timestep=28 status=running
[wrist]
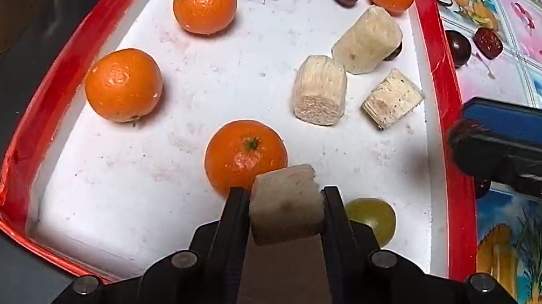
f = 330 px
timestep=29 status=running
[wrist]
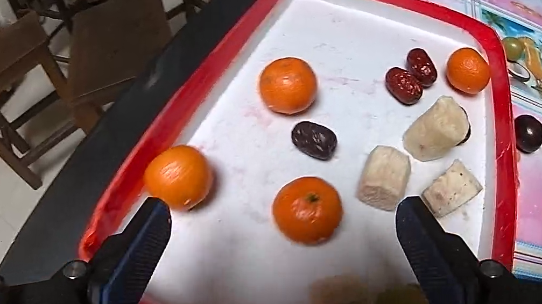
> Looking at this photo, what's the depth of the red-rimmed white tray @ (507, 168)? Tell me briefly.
Seen from the camera, the red-rimmed white tray @ (507, 168) lies at a depth of 6.8 inches.
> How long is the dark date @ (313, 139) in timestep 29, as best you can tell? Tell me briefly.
The estimated length of the dark date @ (313, 139) in timestep 29 is 1.1 inches.
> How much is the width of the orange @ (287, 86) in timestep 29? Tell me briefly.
A gripper closing on the orange @ (287, 86) in timestep 29 needs an opening of about 1.5 inches.
